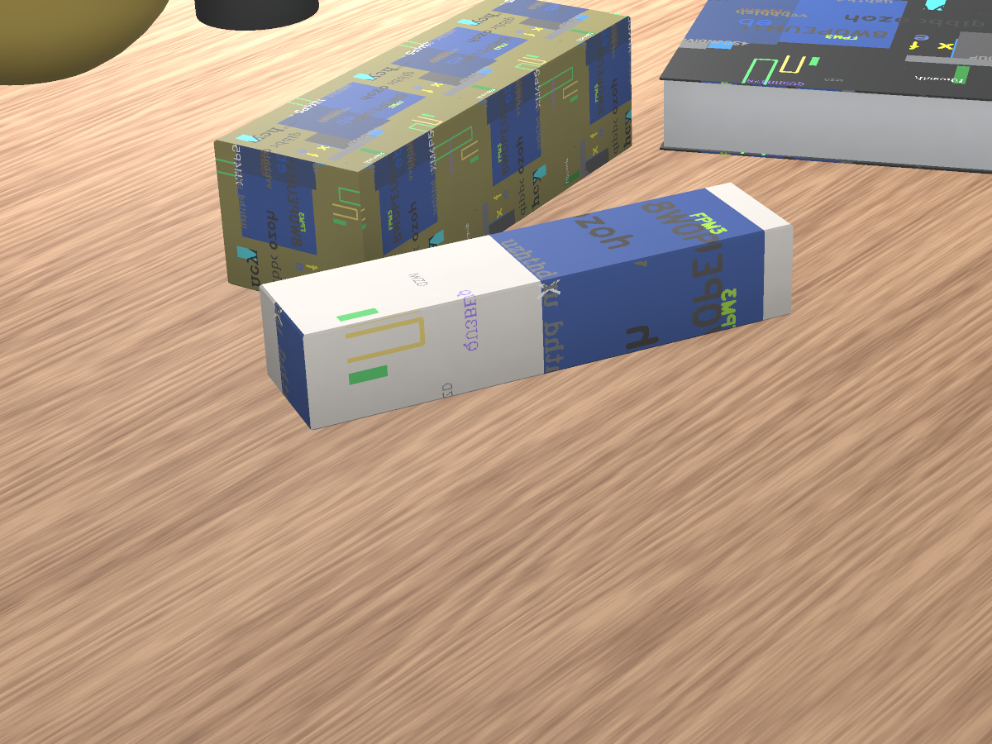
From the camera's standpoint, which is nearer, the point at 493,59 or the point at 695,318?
the point at 695,318

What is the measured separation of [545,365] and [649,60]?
0.33m

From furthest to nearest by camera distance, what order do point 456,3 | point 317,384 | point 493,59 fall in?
point 456,3
point 493,59
point 317,384

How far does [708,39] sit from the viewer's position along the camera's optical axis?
1.03 metres

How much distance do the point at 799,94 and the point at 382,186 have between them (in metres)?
0.22

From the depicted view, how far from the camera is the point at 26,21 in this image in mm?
1046

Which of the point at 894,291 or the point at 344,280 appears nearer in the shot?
the point at 344,280

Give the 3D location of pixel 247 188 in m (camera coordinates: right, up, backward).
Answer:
(-0.096, 0.071, -0.865)

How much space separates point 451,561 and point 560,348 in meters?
0.13

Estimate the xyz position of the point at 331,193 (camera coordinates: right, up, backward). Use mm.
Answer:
(-61, 67, -841)

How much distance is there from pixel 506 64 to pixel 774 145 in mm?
135

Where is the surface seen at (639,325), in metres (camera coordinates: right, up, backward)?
(0.053, 0.017, -0.823)

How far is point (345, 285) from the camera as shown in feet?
2.62

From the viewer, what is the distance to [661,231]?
83.2 centimetres

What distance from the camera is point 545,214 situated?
37.08 inches

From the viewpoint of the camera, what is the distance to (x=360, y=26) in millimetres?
1165

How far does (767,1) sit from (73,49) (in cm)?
33.2

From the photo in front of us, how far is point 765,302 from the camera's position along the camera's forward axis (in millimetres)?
842

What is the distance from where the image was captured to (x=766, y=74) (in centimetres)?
98.2

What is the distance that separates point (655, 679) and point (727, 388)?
0.585ft

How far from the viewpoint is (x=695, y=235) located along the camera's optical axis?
82.7 cm

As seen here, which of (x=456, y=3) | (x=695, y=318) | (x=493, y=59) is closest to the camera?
(x=695, y=318)
